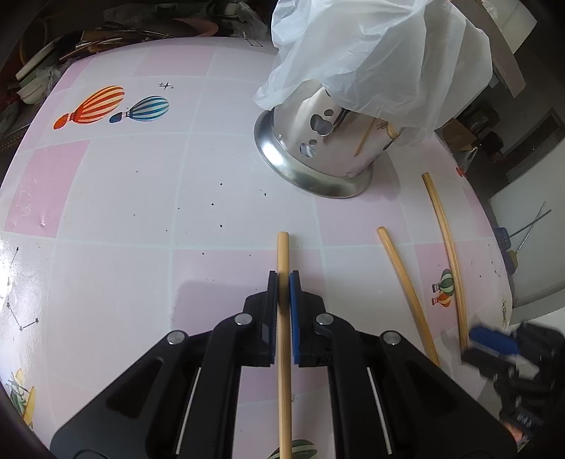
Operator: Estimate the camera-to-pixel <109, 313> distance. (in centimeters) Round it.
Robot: 9 cm.
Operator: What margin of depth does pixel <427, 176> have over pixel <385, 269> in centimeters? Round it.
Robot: Roughly 7 cm.
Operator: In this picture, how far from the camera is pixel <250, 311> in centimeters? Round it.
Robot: Looks like 9 cm.
